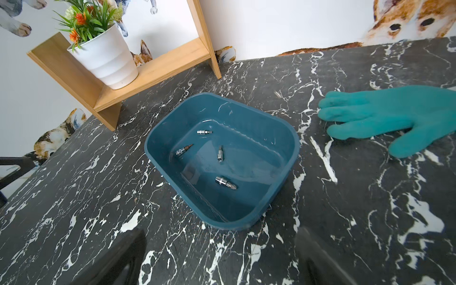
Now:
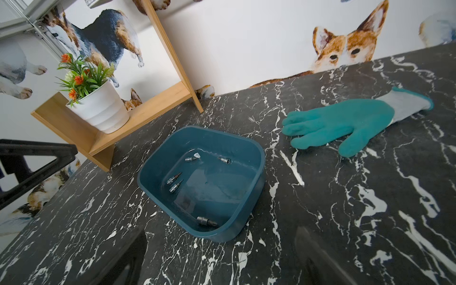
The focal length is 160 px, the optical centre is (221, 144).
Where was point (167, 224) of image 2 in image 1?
[173, 197]
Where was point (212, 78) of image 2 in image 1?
[235, 39]
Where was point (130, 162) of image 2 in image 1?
[137, 124]
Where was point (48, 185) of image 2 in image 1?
[53, 136]
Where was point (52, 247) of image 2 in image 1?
[57, 200]
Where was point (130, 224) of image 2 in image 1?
[134, 191]
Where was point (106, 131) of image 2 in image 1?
[112, 86]
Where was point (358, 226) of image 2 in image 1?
[401, 242]
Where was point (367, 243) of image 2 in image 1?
[411, 265]
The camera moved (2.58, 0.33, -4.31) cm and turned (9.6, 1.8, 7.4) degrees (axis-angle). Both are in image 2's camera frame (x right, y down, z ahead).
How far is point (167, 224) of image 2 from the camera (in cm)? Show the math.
Same point in image 1: (173, 197)
Lens distortion: small, but non-square pixels can throw off triangulation
Depth by eye ≈ 30.7 cm
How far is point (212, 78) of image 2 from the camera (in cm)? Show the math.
Same point in image 1: (235, 39)
Lens distortion: small, but non-square pixels can throw off triangulation
Depth by eye ≈ 58.9 cm
